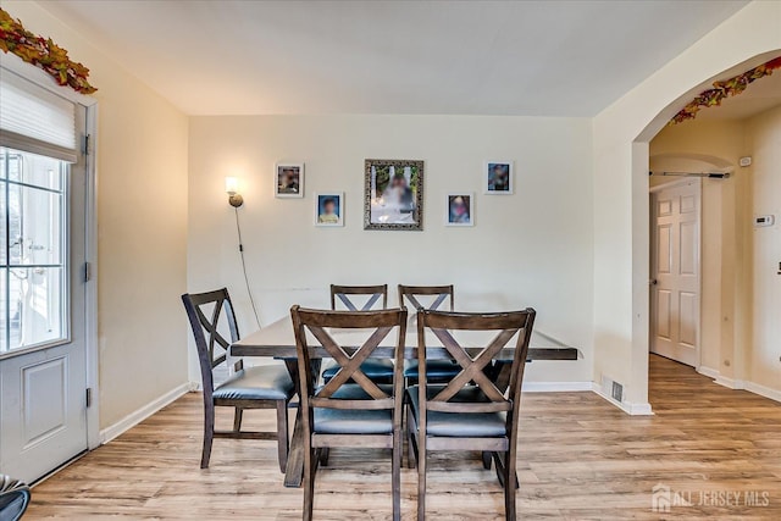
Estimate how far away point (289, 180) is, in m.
3.13
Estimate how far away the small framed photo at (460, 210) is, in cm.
316.6
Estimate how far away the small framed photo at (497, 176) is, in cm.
317.8
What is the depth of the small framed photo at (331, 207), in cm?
313.7
